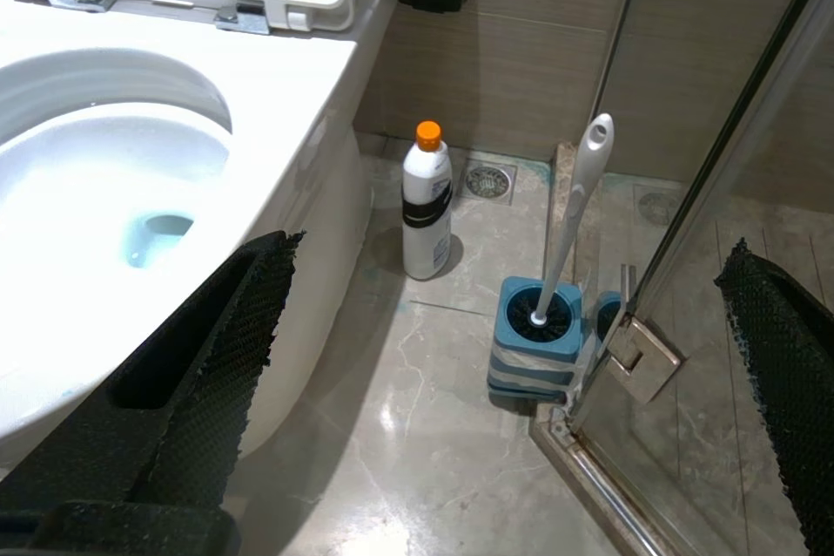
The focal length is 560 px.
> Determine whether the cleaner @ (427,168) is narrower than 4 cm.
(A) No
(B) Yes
A
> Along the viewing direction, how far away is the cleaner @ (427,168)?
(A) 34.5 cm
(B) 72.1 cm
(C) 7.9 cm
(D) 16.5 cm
B
